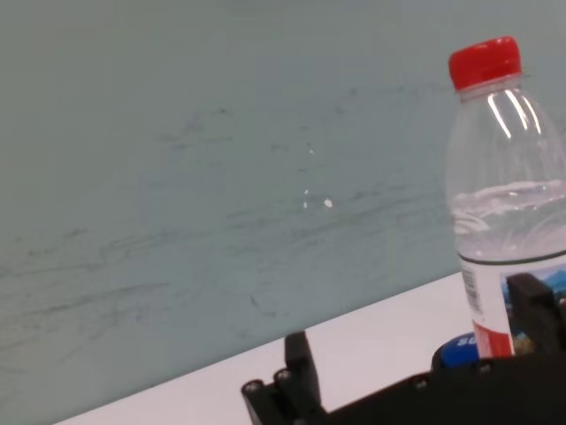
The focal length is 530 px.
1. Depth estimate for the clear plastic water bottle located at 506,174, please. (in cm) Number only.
24.8
